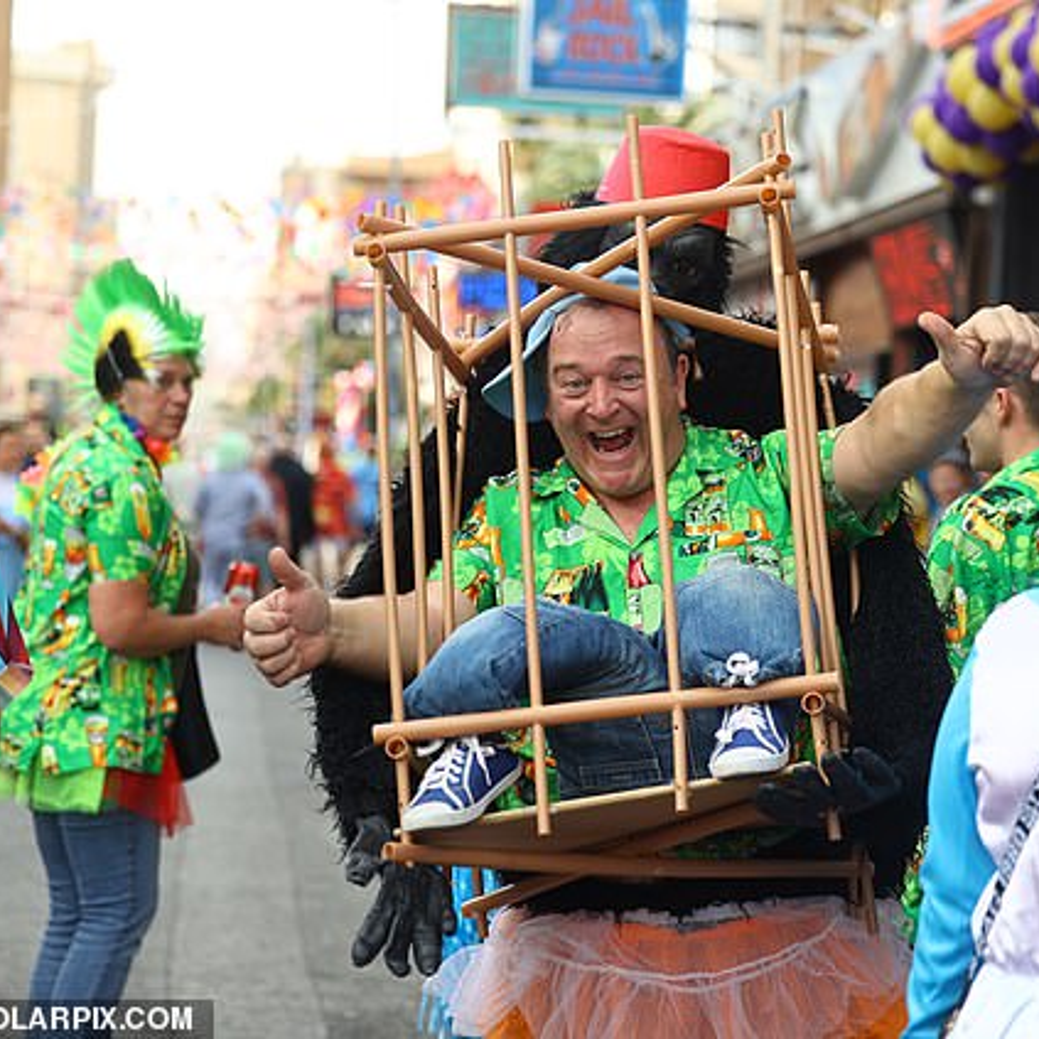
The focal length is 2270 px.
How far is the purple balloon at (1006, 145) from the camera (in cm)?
1237.5
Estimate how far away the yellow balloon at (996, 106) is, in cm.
1214.1
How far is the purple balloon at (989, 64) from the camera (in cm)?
1188.3
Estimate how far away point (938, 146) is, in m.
13.023
